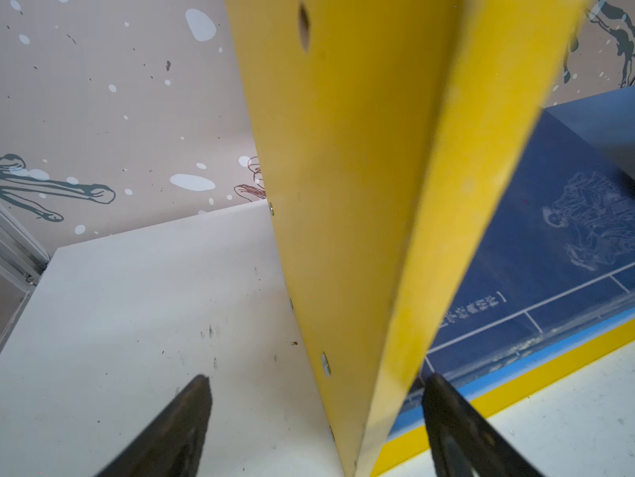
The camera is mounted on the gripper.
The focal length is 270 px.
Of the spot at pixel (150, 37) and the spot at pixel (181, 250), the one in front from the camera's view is the spot at pixel (150, 37).
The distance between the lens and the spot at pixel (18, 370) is 29cm.
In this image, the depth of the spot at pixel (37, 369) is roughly 29cm.
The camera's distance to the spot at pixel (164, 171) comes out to 41cm.
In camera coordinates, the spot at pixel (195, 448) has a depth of 8cm.
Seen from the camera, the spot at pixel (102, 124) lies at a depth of 35cm.
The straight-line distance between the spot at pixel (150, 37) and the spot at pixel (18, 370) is 38cm.
